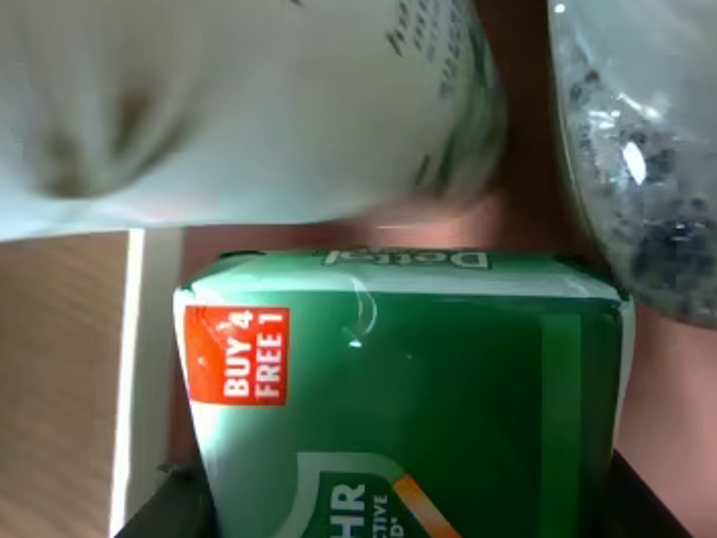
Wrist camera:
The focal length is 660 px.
Out of the point at x=310, y=329 and the point at x=60, y=357, the one further from the camera is the point at x=60, y=357.
Out of the point at x=33, y=451 and the point at x=548, y=502, the one further from the camera is the point at x=33, y=451.
The point at x=306, y=392 appears at a camera distance of 7cm.
Along the camera's viewing axis, the point at x=192, y=329 is 7cm out.
The camera is separated from the point at x=414, y=471 by 7cm.
